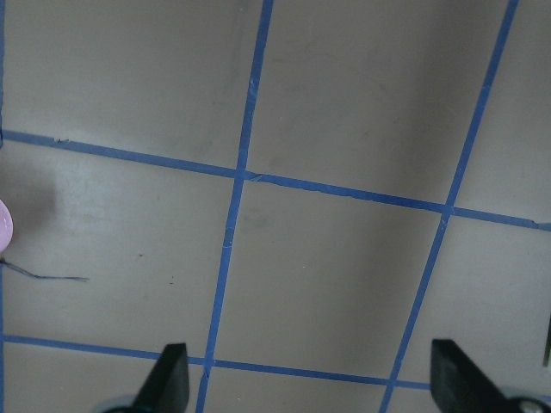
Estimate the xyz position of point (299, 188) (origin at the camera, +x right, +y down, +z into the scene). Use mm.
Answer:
(24, -19, 438)

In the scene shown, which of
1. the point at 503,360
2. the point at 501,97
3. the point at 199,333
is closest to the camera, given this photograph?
the point at 501,97

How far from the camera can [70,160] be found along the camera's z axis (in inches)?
16.32

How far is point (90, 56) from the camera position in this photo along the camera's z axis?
0.387 m

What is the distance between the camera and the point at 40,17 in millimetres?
375

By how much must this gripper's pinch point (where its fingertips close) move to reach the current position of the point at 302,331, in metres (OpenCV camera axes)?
(0.019, 0.095, 0.329)

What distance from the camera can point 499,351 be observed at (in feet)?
1.686

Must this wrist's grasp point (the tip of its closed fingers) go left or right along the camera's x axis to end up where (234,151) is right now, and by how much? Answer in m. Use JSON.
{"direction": "left", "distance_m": 0.057}

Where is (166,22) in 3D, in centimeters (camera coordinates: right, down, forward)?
(-10.6, -17.6, 38.3)

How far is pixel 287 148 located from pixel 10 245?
320 millimetres

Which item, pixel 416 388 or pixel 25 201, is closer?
pixel 25 201

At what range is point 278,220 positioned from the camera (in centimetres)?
44.7

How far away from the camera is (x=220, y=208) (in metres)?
0.439

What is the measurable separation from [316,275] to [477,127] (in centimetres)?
24.0

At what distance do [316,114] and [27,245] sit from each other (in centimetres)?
34.4

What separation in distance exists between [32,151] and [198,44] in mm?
203

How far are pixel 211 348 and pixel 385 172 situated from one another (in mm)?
293

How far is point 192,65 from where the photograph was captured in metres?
0.396

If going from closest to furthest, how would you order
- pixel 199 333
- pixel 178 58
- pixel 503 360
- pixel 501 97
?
pixel 178 58 → pixel 501 97 → pixel 199 333 → pixel 503 360

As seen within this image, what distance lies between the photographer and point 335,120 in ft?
1.375

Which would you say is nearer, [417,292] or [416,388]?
[417,292]

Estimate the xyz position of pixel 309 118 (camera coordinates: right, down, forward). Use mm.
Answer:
(34, -92, 417)

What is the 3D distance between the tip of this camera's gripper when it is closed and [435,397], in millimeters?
49

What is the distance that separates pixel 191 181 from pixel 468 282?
348 millimetres

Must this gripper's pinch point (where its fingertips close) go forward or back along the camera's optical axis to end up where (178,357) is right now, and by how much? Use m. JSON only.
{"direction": "back", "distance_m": 0.027}

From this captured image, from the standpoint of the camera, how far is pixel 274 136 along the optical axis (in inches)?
16.54

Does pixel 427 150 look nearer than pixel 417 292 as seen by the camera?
Yes
